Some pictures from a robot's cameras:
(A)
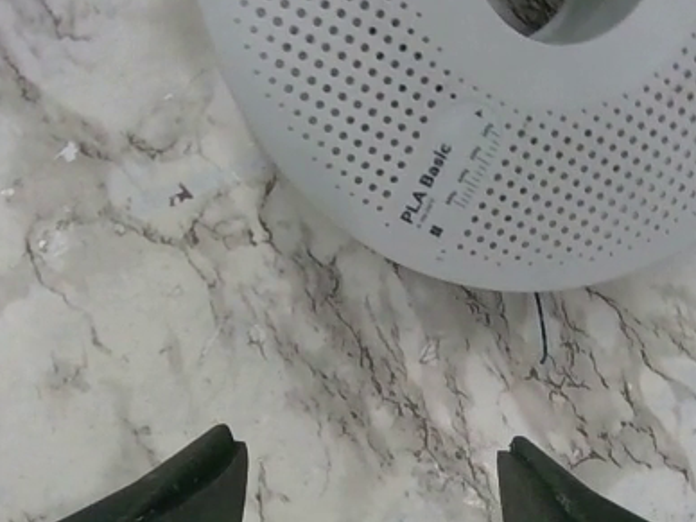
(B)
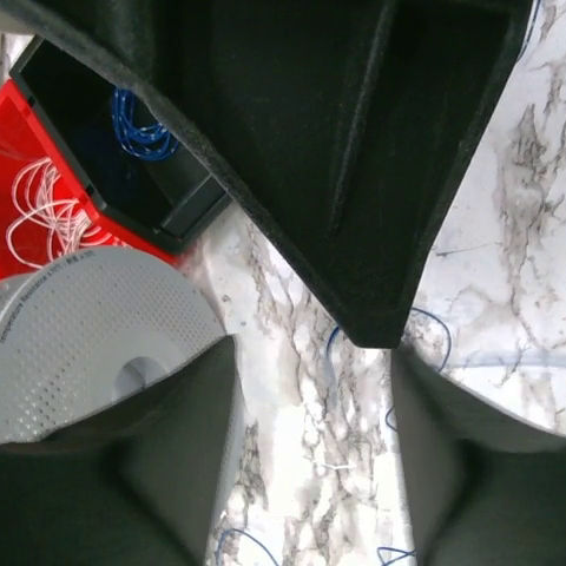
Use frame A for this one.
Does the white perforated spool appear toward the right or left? right
